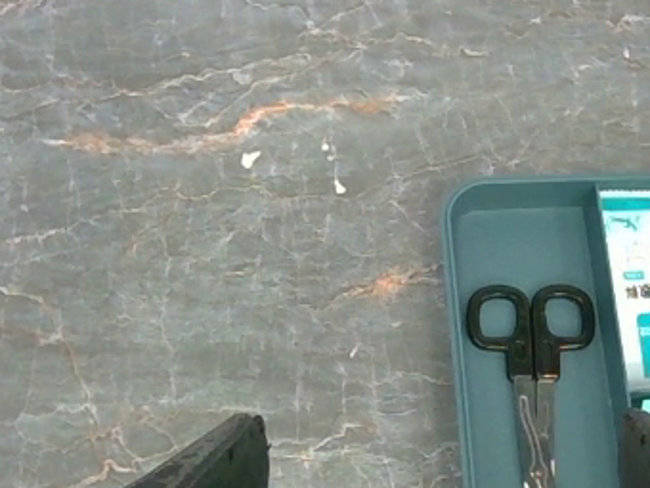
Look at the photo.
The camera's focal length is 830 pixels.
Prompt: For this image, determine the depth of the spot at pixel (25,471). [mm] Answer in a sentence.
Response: The camera is separated from the spot at pixel (25,471) by 377 mm.

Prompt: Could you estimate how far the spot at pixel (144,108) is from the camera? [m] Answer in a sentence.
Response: Looking through the camera, the spot at pixel (144,108) is about 0.447 m away.

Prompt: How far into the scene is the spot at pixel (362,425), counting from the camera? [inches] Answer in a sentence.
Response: Looking through the camera, the spot at pixel (362,425) is about 14.9 in away.

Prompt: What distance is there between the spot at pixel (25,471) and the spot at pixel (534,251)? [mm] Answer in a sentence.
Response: The vector from the spot at pixel (25,471) to the spot at pixel (534,251) has a length of 256 mm.

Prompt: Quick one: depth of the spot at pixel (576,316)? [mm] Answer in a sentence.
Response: The spot at pixel (576,316) has a depth from the camera of 392 mm.

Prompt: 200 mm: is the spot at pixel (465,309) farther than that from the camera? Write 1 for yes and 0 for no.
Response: 1

